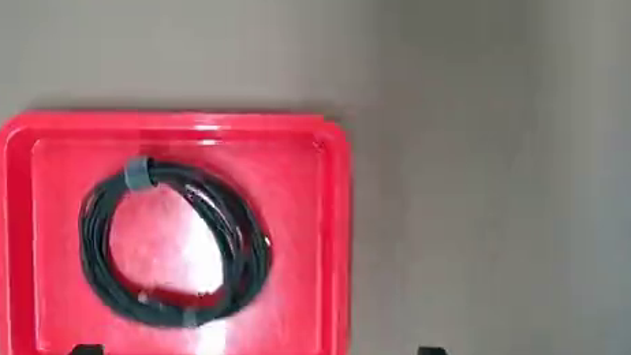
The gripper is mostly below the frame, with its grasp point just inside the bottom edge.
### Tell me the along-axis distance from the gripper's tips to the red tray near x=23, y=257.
roughly 35.3 cm

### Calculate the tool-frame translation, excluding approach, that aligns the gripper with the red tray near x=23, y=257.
26.3 cm left / 6.9 cm down

